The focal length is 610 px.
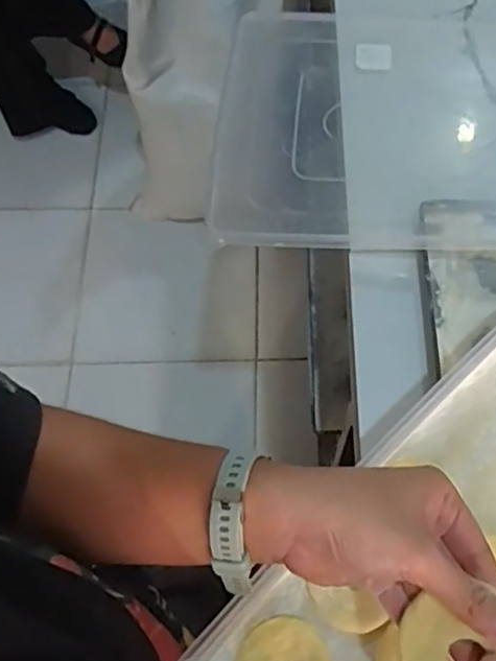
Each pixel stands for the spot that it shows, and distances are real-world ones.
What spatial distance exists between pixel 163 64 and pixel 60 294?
1.942 ft

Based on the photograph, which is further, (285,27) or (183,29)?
(183,29)

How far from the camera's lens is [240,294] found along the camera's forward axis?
137.6 cm

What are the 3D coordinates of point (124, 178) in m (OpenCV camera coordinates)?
(-0.290, -0.373, 1.538)

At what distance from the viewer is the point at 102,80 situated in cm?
162.8

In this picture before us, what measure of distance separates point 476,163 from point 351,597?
380mm

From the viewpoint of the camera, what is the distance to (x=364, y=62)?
59.2cm

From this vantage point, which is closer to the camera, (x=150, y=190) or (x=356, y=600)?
(x=356, y=600)

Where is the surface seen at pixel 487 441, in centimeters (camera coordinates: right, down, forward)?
(17.4, 8.0, 42.0)

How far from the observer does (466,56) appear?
23.31 inches

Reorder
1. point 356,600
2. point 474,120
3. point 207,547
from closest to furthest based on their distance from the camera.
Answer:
1. point 207,547
2. point 356,600
3. point 474,120

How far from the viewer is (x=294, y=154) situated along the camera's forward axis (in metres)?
0.547

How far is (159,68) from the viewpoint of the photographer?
116.7 cm

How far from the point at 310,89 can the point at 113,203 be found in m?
1.015

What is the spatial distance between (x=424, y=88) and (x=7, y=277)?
47.76 inches

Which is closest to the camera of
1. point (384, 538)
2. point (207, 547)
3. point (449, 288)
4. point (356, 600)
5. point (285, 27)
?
point (384, 538)

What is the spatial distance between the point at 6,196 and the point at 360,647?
1.438 m

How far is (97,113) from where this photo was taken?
1.643m

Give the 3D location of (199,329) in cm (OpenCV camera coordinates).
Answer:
(-9.8, -0.3, 137.7)

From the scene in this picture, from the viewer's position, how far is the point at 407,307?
0.496 metres

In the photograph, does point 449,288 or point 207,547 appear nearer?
point 207,547

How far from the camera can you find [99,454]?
1.038 ft

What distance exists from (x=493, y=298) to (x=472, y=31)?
0.303 meters
